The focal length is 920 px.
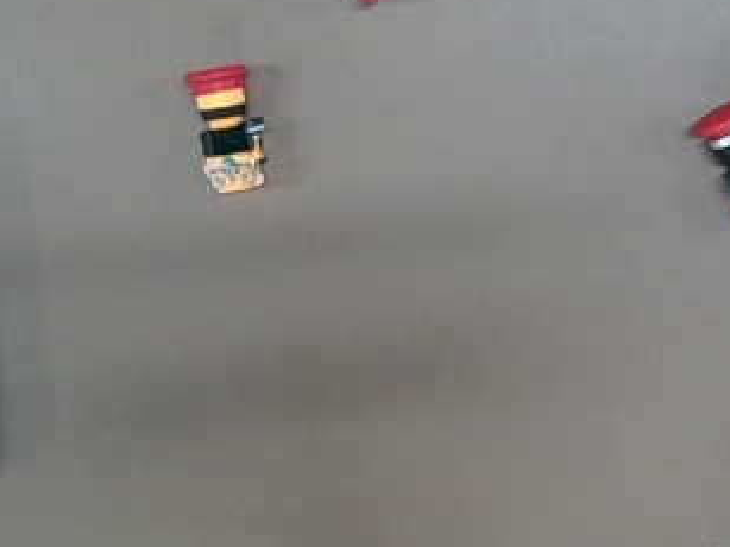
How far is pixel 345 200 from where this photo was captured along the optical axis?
0.609 m

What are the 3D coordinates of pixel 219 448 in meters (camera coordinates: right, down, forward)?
(-0.097, 0.120, 0.659)

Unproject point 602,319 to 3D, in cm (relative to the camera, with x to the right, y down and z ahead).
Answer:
(15.8, 3.1, 59.7)

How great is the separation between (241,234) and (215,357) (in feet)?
0.287

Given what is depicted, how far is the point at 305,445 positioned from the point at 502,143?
0.247 metres

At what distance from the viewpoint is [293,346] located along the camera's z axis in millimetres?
635

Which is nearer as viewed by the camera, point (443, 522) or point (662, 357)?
point (662, 357)

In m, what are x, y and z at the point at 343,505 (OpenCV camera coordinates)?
(-0.013, 0.160, 0.654)

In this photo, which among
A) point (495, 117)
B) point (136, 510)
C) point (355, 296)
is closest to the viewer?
point (495, 117)

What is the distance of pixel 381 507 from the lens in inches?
25.58

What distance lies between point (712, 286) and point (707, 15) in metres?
0.175

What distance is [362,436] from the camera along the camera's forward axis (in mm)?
641

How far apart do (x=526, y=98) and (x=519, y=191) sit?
0.060 metres

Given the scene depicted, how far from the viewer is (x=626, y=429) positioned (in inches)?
24.01

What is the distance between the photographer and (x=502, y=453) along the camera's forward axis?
627 mm

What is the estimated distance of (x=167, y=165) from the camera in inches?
24.50

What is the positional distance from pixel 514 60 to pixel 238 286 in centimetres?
23.5

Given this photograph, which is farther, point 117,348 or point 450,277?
point 117,348

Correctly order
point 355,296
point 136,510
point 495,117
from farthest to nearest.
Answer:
point 136,510 → point 355,296 → point 495,117

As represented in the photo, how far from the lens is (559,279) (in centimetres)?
59.6

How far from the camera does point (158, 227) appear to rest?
2.075ft

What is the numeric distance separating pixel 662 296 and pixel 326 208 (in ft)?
0.747
